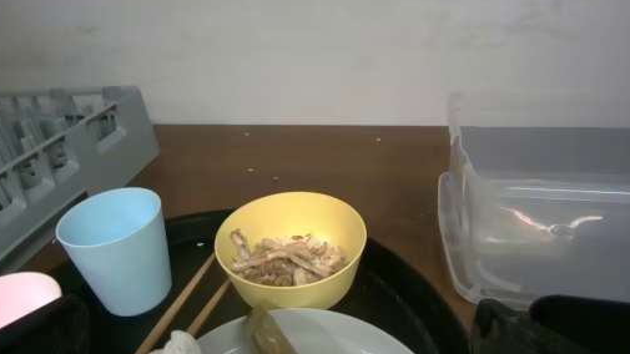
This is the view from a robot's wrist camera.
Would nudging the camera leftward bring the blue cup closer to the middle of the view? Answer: yes
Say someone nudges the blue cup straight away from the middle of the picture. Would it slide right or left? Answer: left
